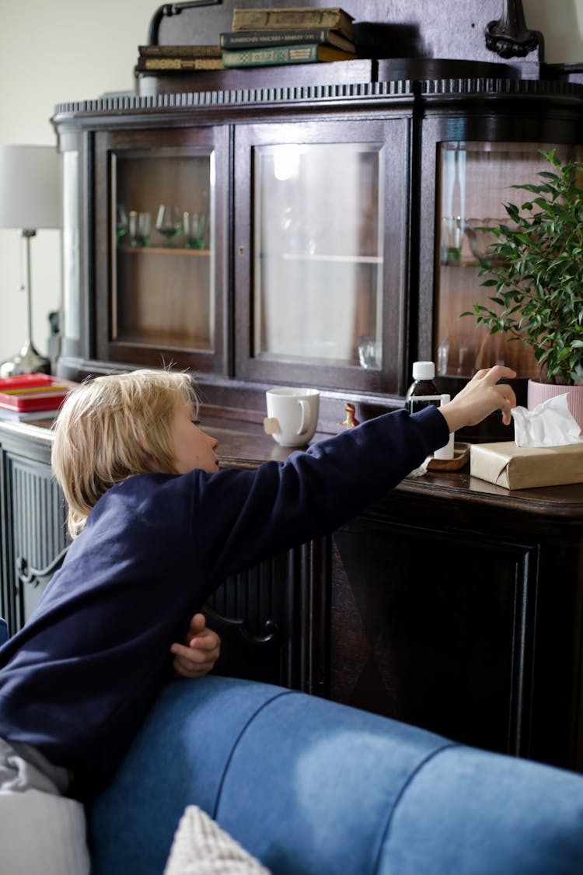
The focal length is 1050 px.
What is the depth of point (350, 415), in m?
2.082
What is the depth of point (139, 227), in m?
2.646
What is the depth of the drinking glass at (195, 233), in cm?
254.9
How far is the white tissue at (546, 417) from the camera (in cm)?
176.2
